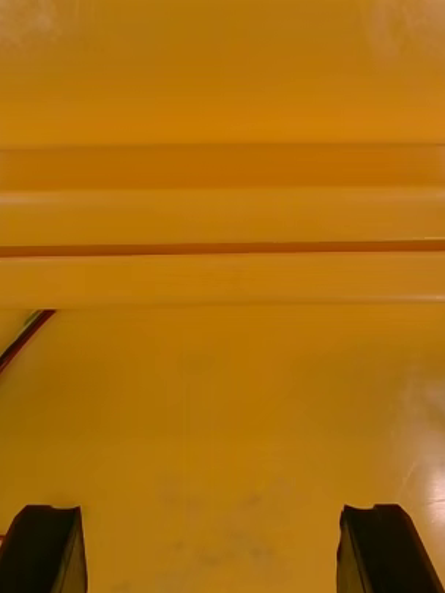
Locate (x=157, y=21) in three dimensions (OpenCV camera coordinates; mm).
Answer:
(-23, -96, 194)

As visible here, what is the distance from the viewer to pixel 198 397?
244 millimetres

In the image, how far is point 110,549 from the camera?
268 millimetres

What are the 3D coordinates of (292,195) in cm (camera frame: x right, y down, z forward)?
(1.8, -2.7, 15.3)

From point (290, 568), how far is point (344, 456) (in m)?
0.06

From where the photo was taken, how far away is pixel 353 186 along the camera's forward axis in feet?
0.51

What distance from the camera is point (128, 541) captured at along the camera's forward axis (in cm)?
26.7

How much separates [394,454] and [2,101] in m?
0.21

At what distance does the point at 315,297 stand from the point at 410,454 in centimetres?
13.0

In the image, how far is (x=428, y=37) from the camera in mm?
199

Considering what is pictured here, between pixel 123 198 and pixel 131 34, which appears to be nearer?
pixel 123 198

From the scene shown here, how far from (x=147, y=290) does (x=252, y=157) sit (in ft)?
0.22

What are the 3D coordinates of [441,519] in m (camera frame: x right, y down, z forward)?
(0.098, 0.099, 0.269)

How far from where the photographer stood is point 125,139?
0.21 m

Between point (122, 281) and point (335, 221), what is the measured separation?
0.06m

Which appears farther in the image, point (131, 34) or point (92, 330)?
point (92, 330)

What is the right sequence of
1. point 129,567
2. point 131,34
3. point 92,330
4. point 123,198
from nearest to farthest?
1. point 123,198
2. point 131,34
3. point 92,330
4. point 129,567

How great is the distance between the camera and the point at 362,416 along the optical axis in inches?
9.82

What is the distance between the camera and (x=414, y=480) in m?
0.26

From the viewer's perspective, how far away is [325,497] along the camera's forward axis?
0.26 meters

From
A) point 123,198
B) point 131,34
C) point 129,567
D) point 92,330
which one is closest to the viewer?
point 123,198

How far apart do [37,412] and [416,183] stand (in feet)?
0.57
